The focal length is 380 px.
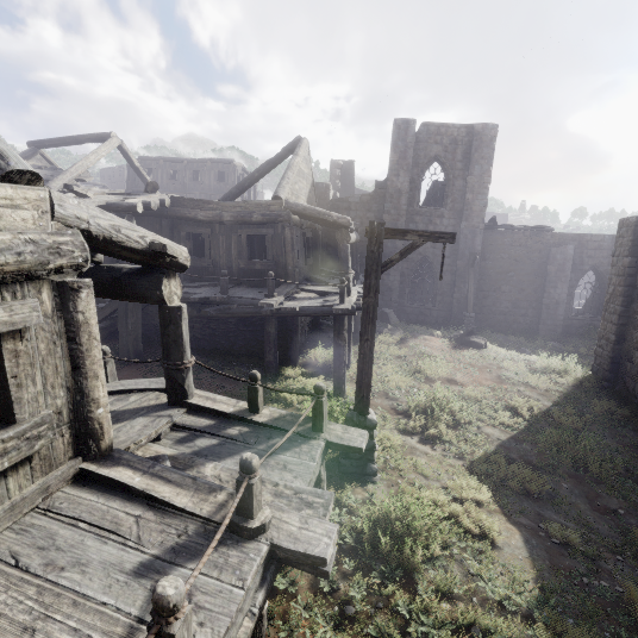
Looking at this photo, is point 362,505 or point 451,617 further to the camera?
point 362,505

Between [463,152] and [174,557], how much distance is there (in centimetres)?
2445

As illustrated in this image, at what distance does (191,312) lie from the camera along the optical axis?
1170 centimetres

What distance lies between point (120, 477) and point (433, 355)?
41.1 ft

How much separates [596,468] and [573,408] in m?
3.15

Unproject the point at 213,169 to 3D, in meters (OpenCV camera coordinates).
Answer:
(-9.39, -13.38, 33.74)

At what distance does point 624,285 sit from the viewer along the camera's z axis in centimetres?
1260

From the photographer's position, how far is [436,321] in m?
24.1

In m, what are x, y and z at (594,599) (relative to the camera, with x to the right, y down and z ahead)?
(3.67, 3.72, 5.13)

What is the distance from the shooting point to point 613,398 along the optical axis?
12455mm

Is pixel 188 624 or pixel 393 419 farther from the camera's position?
pixel 393 419

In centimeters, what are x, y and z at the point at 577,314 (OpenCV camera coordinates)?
(1600, -29, 2330)

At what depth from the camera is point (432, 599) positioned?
4.61m

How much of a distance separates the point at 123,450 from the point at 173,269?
263cm

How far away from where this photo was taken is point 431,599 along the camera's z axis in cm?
463

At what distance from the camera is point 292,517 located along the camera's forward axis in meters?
4.19

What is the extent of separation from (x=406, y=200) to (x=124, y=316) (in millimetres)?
17101

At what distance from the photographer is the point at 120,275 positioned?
5.89 meters

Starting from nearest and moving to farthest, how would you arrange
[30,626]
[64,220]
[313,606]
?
1. [30,626]
2. [64,220]
3. [313,606]

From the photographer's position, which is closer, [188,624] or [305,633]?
[188,624]

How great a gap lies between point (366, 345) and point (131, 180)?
3818 cm

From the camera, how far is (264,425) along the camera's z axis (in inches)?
243

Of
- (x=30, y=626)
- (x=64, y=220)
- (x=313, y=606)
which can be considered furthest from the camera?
(x=313, y=606)
